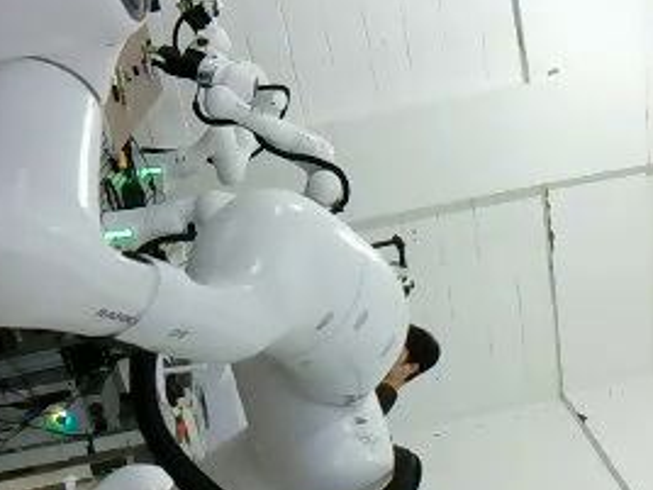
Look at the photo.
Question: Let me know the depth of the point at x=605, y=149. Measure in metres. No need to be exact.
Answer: 3.75

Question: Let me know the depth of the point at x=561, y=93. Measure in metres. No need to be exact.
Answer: 3.66

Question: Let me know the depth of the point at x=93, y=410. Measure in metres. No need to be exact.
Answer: 2.68

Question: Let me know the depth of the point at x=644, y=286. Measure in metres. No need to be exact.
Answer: 3.97

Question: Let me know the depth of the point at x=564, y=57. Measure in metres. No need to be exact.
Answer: 3.60

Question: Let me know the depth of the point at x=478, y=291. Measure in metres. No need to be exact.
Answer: 3.96

